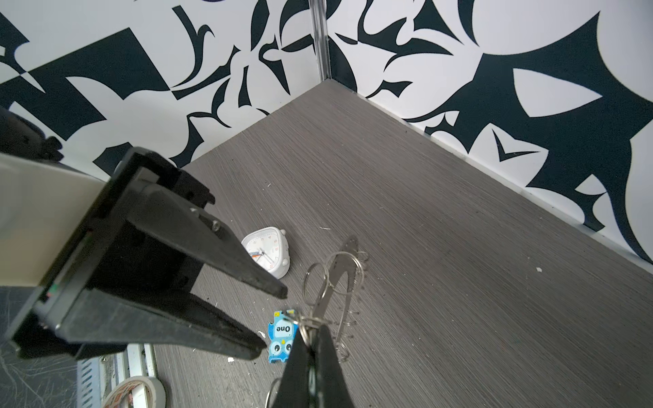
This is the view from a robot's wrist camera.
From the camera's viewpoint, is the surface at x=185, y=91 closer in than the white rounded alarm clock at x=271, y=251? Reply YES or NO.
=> NO.
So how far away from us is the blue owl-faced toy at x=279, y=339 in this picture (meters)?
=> 0.361 meters.
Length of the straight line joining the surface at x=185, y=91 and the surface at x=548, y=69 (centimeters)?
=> 76.9 centimeters.
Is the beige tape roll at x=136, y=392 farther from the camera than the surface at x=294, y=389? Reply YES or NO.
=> YES.
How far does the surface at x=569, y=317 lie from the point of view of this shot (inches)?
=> 12.8 inches.
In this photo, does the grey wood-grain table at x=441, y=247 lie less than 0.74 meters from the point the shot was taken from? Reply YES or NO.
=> YES.
